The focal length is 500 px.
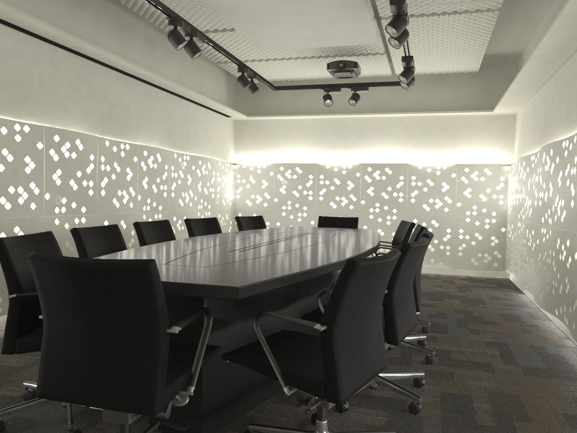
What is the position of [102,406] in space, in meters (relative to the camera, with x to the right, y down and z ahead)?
(-0.54, 0.55, 1.44)

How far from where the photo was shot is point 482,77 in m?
6.22

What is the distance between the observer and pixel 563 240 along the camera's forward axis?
134 inches

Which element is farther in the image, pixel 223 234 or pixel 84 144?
pixel 84 144

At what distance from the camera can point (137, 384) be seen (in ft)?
4.66

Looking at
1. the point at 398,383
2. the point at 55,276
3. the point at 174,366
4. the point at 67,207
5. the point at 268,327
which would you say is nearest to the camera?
the point at 55,276

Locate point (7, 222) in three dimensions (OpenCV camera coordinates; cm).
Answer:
(-184, 4, 327)

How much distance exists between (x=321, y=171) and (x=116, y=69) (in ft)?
10.2

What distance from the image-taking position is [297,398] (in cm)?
170

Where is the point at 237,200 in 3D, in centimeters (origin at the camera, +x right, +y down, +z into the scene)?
(-72, -22, 701)

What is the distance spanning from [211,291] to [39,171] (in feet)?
8.45

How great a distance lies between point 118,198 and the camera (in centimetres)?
443

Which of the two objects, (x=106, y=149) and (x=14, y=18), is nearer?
(x=14, y=18)

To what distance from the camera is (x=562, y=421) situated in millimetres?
2148

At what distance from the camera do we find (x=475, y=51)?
5.18 metres

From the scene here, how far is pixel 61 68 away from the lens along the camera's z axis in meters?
3.81

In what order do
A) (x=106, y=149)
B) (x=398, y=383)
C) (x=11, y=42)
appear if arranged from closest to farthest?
1. (x=398, y=383)
2. (x=11, y=42)
3. (x=106, y=149)

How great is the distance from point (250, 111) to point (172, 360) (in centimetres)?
576

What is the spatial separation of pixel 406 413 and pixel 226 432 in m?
0.79

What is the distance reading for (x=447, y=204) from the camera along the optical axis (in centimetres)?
624

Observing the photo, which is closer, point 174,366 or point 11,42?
point 174,366

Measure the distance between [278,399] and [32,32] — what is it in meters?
2.93

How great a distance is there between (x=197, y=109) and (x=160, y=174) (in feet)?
4.13
